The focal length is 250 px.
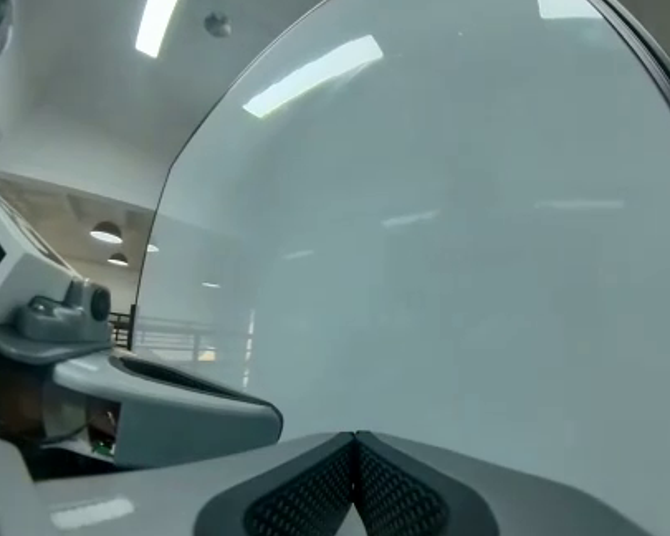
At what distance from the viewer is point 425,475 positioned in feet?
0.19

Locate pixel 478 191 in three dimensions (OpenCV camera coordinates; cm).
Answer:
(7.1, -4.1, 11.4)

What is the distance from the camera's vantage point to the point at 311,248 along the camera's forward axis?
18.7cm

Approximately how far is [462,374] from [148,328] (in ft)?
2.29

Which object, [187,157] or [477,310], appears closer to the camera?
[477,310]

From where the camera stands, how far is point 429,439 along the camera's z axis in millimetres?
98

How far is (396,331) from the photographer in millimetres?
126

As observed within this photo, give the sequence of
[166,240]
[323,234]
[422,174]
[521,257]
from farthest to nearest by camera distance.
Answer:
1. [166,240]
2. [323,234]
3. [422,174]
4. [521,257]

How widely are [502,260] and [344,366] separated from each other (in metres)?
0.10

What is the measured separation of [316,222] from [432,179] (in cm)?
9.0

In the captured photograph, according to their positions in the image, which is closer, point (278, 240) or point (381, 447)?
point (381, 447)

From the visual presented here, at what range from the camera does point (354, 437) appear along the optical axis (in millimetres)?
86

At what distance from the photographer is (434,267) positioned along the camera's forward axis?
121mm

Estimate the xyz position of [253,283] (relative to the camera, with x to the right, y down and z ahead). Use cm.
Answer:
(-7.6, 1.4, 23.1)

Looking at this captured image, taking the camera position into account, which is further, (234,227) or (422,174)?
(234,227)

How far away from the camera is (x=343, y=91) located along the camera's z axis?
8.47 inches

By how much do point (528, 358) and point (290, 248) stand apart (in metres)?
0.18

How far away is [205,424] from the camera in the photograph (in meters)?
0.08

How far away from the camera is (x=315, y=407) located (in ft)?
0.49

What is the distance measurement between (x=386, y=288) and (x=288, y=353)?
0.09 meters

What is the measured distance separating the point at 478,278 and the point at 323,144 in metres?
0.17

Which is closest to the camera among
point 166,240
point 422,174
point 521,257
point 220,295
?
point 521,257

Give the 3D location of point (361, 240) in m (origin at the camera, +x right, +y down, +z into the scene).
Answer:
(0.016, -0.017, 0.157)
